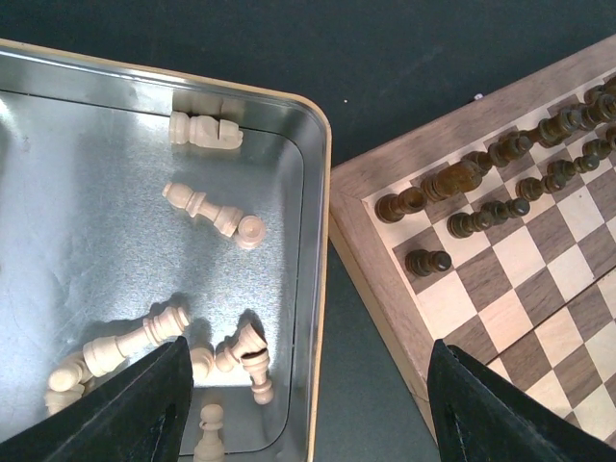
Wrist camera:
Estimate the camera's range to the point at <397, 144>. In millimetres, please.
224
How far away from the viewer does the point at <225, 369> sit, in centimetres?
19.8
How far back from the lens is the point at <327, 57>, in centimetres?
24.6
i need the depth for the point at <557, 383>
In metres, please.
0.234
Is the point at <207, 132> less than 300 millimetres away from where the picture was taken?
Yep
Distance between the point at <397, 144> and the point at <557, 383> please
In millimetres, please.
180
